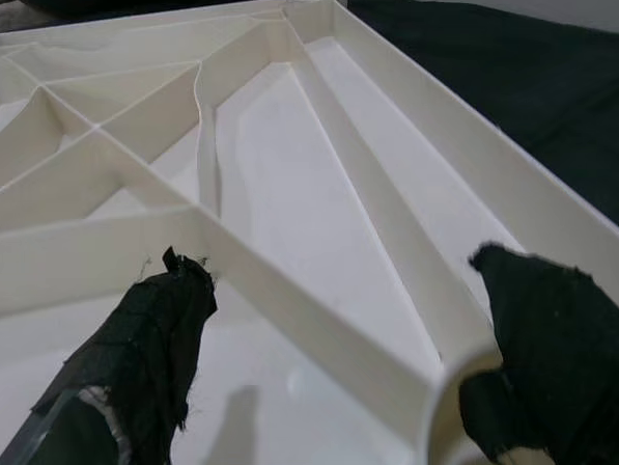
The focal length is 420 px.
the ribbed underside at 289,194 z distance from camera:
0.210 m
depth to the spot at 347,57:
0.336 m
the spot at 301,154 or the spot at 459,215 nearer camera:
the spot at 459,215
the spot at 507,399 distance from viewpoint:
0.080 m
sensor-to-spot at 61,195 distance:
0.202 m
